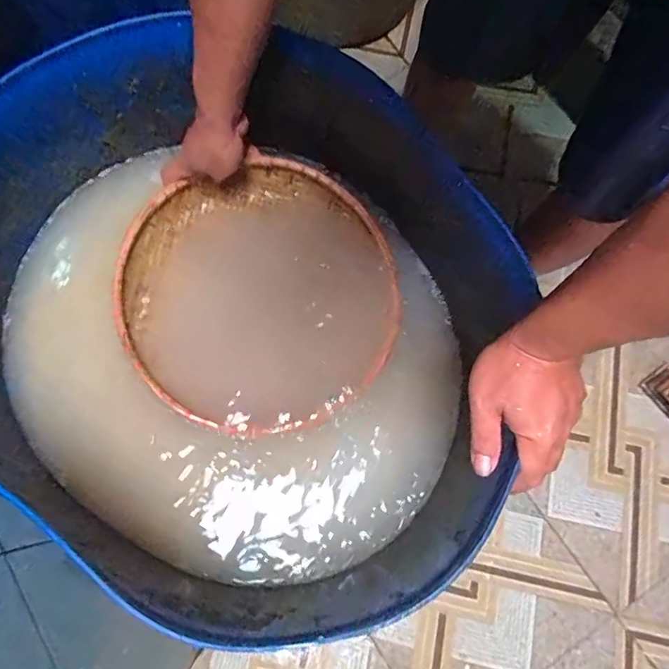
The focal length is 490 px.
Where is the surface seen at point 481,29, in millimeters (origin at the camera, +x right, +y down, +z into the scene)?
(189, -403, 695)

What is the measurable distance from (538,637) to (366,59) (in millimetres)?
1328

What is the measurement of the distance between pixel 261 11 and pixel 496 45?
0.368 m

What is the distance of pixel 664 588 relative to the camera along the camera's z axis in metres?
0.949

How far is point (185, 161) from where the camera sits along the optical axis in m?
0.595

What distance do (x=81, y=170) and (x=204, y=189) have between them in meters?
0.167

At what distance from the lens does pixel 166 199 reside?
64.5 cm

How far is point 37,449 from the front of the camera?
22.61 inches

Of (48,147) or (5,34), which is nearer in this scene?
(48,147)

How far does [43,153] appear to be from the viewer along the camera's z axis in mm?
592

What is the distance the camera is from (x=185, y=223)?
67.2 centimetres

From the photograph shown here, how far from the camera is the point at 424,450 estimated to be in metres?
0.616

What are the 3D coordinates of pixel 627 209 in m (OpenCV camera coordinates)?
(0.357, -0.153, 0.653)

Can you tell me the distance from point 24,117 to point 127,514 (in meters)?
0.481

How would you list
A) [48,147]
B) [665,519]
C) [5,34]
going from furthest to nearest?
[665,519] > [5,34] > [48,147]

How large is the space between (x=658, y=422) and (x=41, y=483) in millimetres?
1138

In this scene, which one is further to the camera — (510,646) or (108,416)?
(510,646)

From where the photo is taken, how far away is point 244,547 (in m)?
0.555

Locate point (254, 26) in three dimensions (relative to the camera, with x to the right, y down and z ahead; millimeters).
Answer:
(-78, -282, 463)

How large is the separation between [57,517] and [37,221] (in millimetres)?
378

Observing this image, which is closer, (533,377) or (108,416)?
(533,377)

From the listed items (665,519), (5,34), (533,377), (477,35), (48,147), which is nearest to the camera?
(533,377)

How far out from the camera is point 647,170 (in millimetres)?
603
